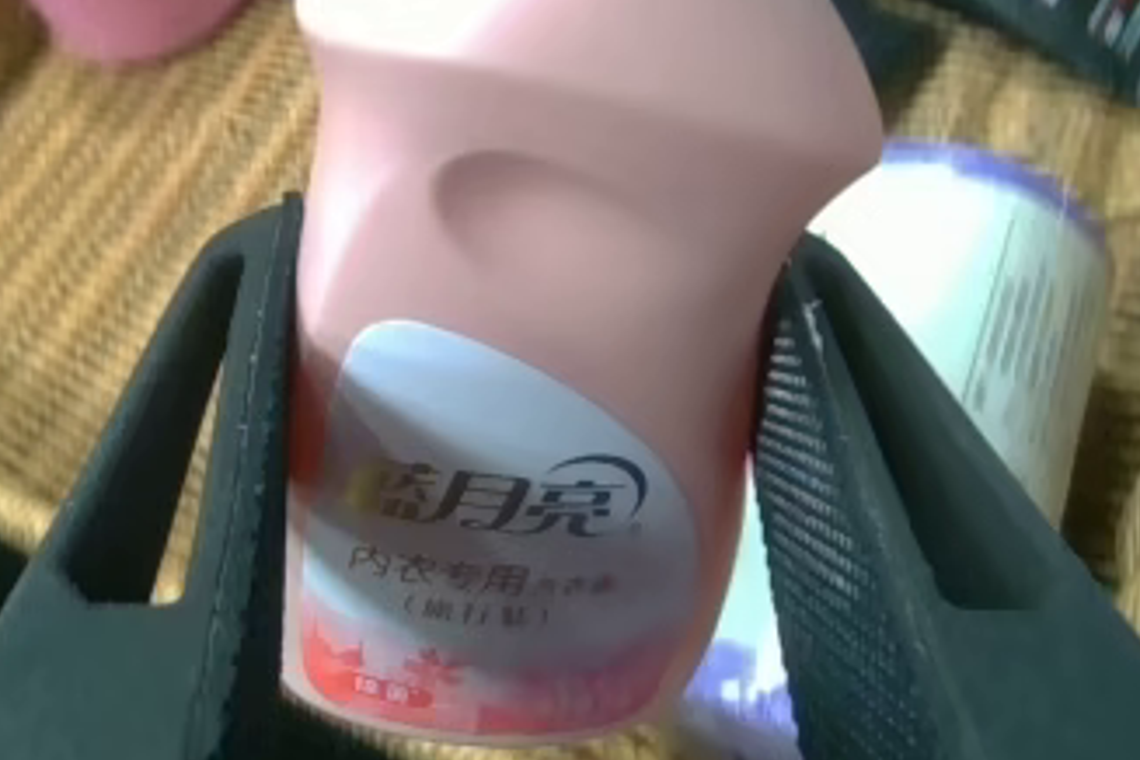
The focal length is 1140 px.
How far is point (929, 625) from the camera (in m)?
0.075
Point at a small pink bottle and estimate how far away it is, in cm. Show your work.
Position in the image: (563, 217)
Endpoints: (304, 197), (823, 208)
Size in pixels = √((823 - 304)² + (208 - 197)²) = 519 px
True size ≈ 4.3 cm
Depth = focal length × true size / size in pixels = 1140 × 4.3 / 519 = 9.4 cm
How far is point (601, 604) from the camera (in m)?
0.104
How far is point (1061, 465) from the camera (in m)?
0.197
